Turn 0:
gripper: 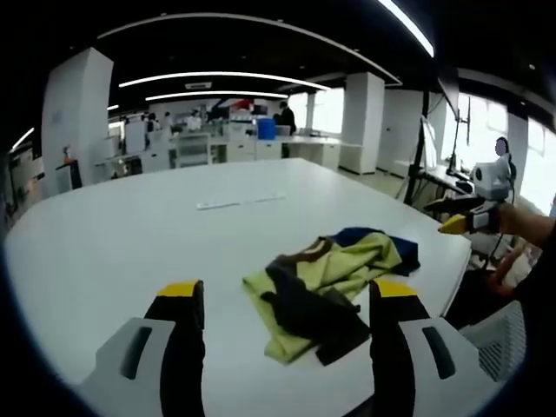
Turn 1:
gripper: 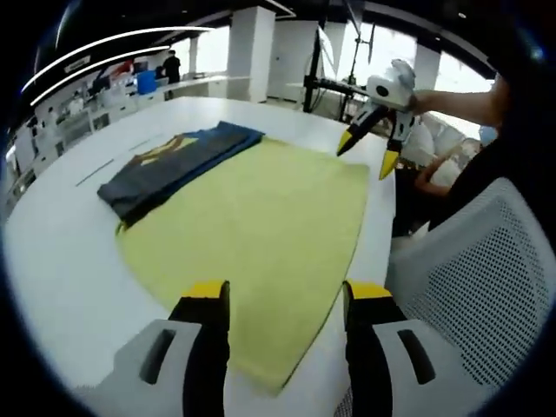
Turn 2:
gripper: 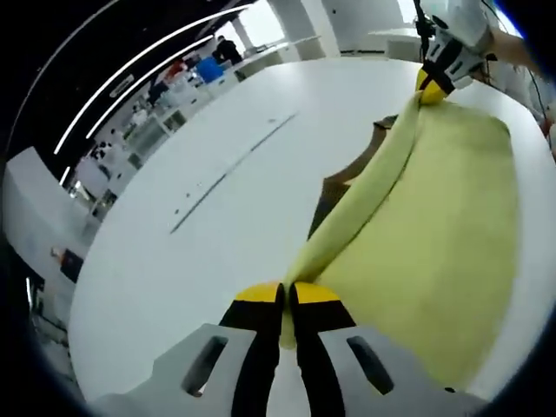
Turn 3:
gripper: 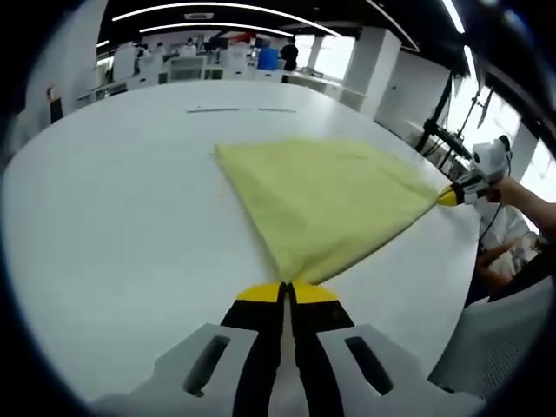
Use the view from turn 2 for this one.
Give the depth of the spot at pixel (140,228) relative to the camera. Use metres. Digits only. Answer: 0.30
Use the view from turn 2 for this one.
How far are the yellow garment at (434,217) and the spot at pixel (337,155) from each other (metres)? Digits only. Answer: 0.13
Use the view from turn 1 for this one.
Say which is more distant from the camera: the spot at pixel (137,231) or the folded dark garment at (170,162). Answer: folded dark garment at (170,162)
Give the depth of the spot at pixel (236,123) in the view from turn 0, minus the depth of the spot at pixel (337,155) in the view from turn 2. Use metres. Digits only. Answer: 2.03
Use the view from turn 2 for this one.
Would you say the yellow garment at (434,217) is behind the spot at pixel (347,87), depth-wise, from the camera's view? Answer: No.
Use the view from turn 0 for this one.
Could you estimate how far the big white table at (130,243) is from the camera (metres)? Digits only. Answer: 0.32
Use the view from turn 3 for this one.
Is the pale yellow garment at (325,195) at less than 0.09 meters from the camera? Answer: No.
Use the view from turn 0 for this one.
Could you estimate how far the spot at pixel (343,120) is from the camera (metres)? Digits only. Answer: 4.31
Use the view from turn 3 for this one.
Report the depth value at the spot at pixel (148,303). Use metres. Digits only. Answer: 0.09
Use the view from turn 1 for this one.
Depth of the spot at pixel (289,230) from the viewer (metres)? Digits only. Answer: 0.21
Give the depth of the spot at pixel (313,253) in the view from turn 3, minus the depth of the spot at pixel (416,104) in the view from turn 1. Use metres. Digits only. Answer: -0.09
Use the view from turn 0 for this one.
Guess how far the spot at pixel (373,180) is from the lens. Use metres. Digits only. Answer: 3.80
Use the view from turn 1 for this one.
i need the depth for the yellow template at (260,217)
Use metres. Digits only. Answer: 0.22
